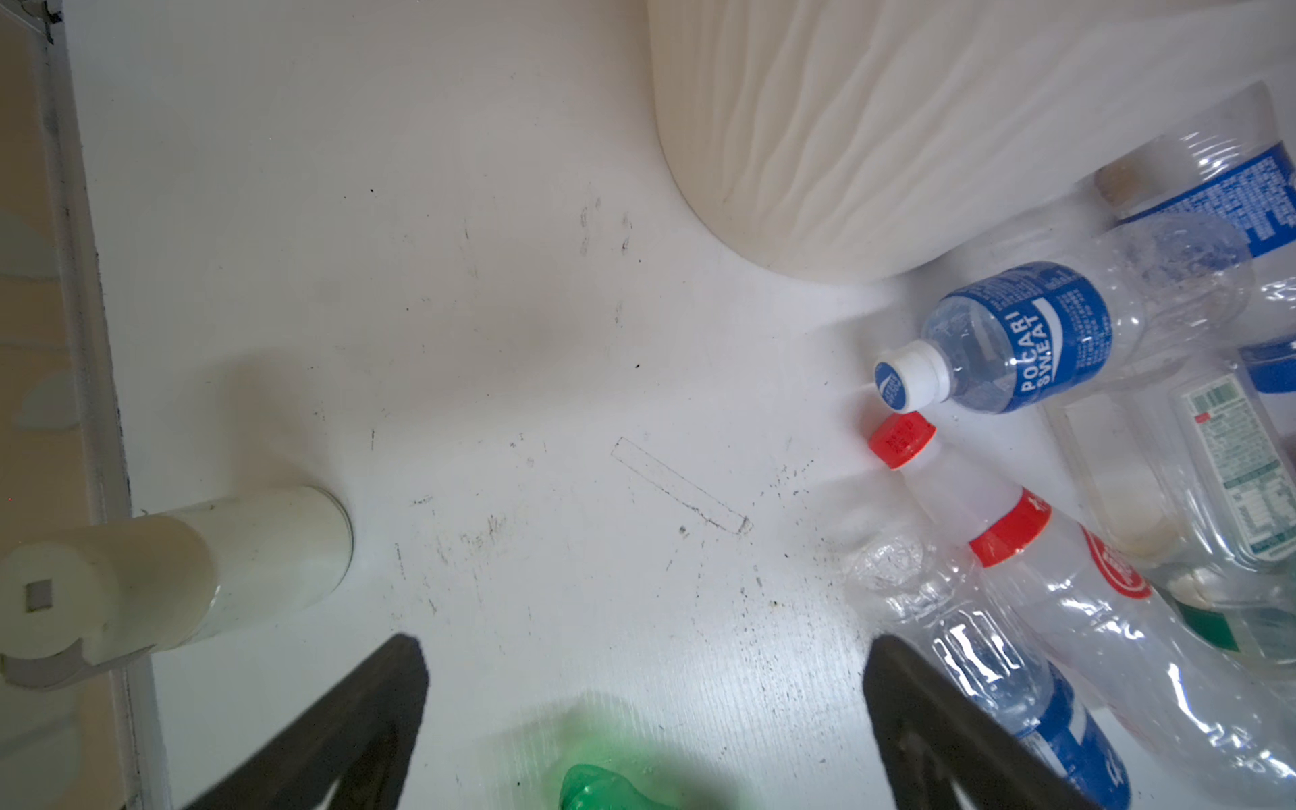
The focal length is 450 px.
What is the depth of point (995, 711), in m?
0.19
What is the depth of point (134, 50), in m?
0.29
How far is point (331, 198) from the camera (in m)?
0.28
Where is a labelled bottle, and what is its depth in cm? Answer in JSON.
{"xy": [1023, 333], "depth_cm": 20.0}
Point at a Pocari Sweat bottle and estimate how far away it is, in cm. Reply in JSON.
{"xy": [915, 595], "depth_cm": 20.2}
